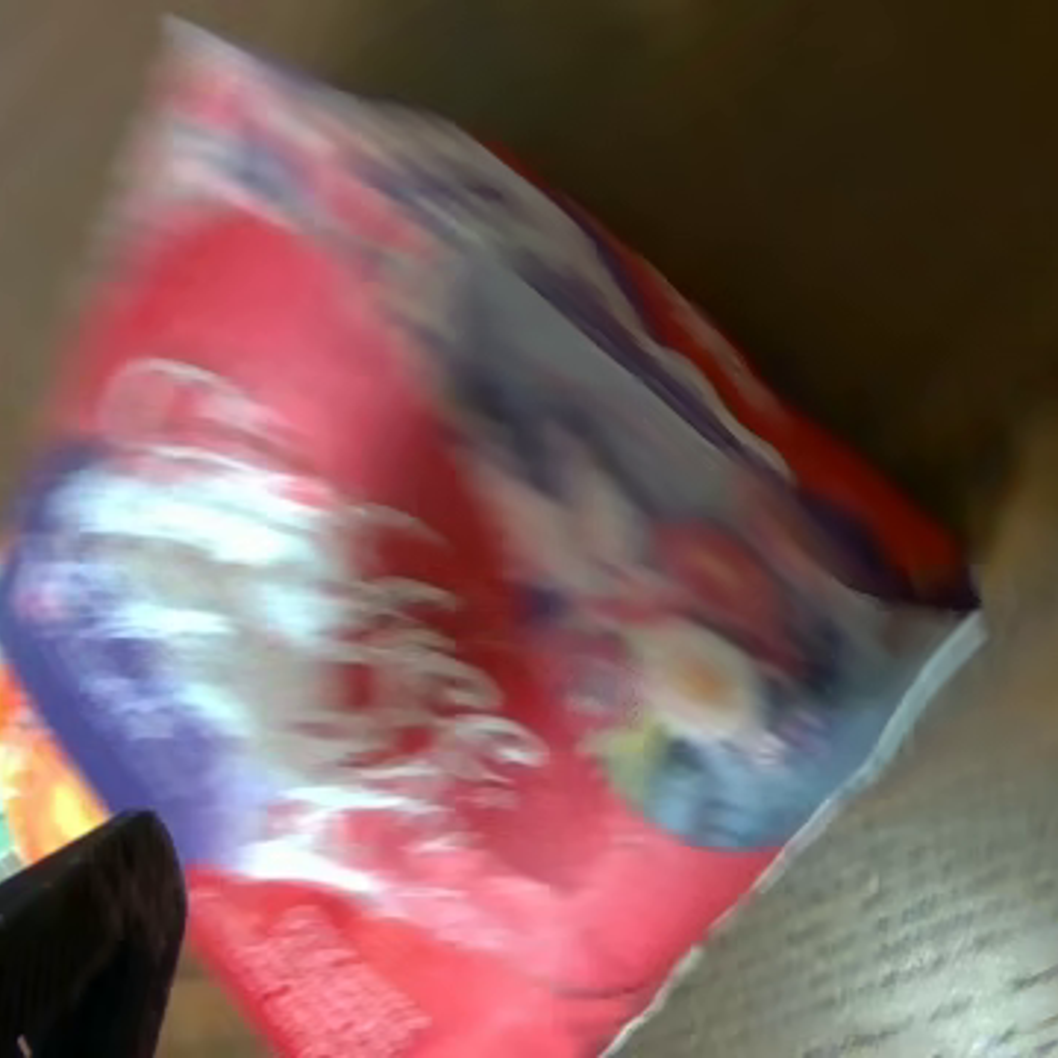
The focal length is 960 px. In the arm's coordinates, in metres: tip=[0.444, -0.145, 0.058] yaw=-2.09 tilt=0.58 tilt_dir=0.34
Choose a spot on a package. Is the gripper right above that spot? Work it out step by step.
Package: pixel (471, 615)
Spot straight below the gripper: (694, 823)
Error right in the image ≈ -0.027 m
Error up in the image ≈ 0.023 m
Image right, in the arm's axes = (cos(yaw), sin(yaw)) = (cos(-2.09), sin(-2.09)) = (-0.496, -0.868)
Image up, in the arm's axes = (-sin(yaw), cos(yaw)) = (0.868, -0.496)
Move = error right · image right + error up · image up = -0.027 · (-0.496, -0.868) + 0.023 · (0.868, -0.496) = (0.033, 0.012) m
New position = tip + move = (0.444, -0.145) + (0.033, 0.012) = (0.477, -0.133) m
Length of the move = √(0.033² + 0.012²) = 0.035 m
Lined up (within 0.02 m)? 0.035 ≥ 0.02, so no
